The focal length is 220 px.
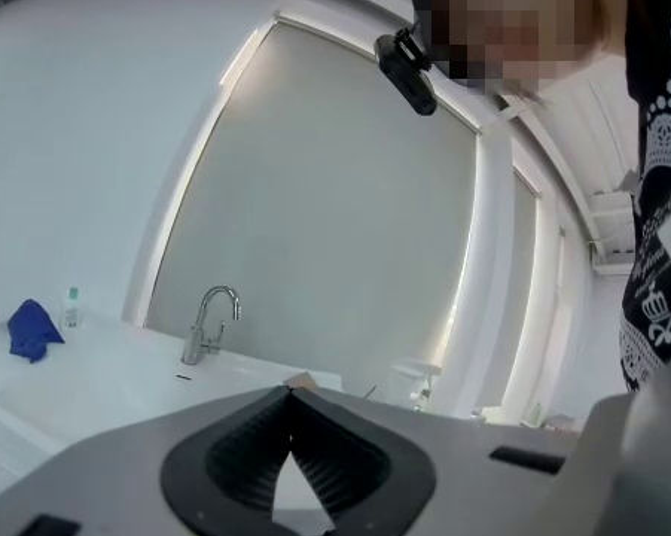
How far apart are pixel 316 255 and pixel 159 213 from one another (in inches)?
24.76

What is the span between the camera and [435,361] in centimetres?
128.3

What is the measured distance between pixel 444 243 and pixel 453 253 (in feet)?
0.333

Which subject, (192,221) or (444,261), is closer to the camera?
(192,221)

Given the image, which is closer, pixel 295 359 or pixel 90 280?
pixel 90 280

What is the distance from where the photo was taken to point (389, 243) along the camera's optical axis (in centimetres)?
112.1

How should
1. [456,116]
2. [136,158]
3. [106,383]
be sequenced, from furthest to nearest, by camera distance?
[456,116], [136,158], [106,383]

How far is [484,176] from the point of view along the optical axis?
145.8 cm

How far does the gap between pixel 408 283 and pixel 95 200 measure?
4.530 feet

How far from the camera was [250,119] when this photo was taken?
33.78 inches

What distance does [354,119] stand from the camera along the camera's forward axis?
1.073 meters

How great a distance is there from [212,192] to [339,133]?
674mm

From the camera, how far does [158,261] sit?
679 mm

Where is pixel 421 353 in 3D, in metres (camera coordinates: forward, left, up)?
(1.227, -0.504, -0.477)

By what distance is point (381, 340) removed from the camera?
3.601 ft

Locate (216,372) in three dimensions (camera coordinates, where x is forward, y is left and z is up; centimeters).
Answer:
(54.7, 33.5, -30.7)

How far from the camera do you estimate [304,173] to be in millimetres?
946

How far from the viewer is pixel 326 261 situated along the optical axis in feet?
3.201

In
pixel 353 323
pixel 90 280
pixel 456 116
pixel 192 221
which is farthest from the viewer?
pixel 456 116

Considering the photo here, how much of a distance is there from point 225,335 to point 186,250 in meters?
0.369

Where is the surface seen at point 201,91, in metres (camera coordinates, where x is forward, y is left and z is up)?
(0.625, 0.462, 0.679)

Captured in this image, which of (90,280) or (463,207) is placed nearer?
(90,280)

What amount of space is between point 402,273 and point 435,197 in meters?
0.513
